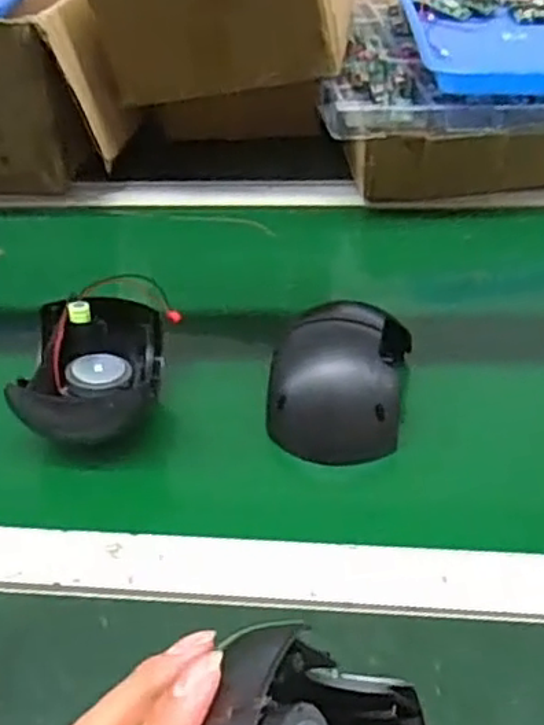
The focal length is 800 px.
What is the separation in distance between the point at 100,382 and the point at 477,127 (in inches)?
16.47

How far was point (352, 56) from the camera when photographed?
0.838 m

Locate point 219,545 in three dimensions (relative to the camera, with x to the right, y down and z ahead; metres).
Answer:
(-0.032, 0.111, 0.482)

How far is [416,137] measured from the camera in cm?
72.7

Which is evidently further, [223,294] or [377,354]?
[223,294]

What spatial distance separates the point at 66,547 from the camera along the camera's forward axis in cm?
48.7

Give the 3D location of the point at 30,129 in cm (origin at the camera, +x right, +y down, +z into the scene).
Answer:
(-23.8, -22.9, 79.2)

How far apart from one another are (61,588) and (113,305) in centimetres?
20.8

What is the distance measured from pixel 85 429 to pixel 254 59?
45.6cm

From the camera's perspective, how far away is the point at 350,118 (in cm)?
74.8

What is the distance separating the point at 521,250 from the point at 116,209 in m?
0.431

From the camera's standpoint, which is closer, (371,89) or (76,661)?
(76,661)

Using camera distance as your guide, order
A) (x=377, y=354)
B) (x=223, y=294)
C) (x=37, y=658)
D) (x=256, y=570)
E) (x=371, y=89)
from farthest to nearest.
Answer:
(x=223, y=294) > (x=371, y=89) > (x=377, y=354) > (x=256, y=570) > (x=37, y=658)

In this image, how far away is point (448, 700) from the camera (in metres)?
0.397

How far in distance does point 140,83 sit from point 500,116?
0.350 meters

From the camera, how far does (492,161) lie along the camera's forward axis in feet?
2.529

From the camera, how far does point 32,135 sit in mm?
796

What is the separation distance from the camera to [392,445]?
52.5cm

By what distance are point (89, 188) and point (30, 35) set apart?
15.8cm

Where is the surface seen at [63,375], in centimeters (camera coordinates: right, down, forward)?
(-14.1, 0.9, 53.9)

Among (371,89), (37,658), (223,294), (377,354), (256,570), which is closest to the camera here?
(37,658)

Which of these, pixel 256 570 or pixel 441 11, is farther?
pixel 441 11

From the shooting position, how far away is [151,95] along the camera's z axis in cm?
81.7
